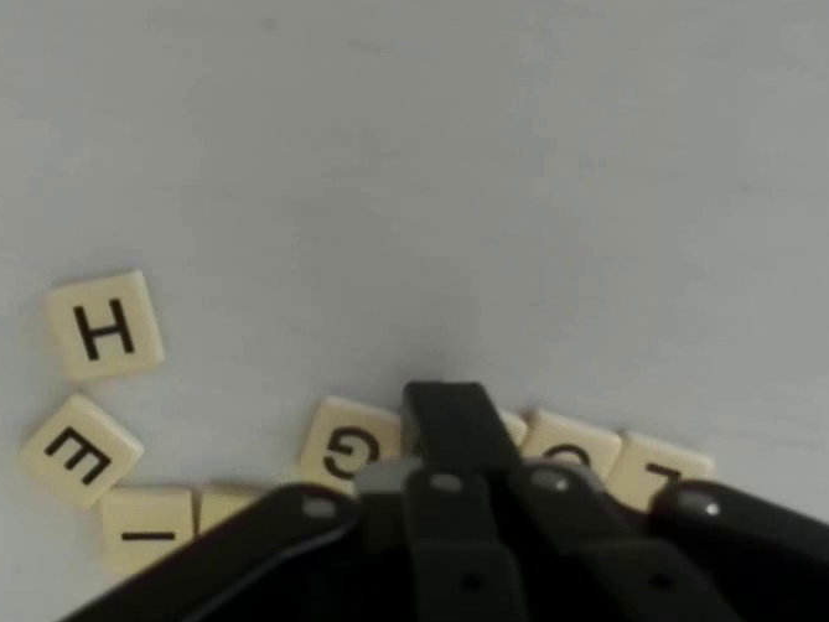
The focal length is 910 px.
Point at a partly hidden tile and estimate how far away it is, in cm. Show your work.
Pixel: (146, 513)
Edges: (103, 533), (194, 527)
Size in the image = sqrt((194 - 103)^2 + (533 - 527)^2) = 91 px
True size ≈ 1.9 cm
Distance = focal length * true size / size in the image = 910 * 1.9 / 91 = 19.0 cm
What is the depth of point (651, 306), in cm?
17.1
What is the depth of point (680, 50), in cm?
15.4
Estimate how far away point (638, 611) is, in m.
0.093
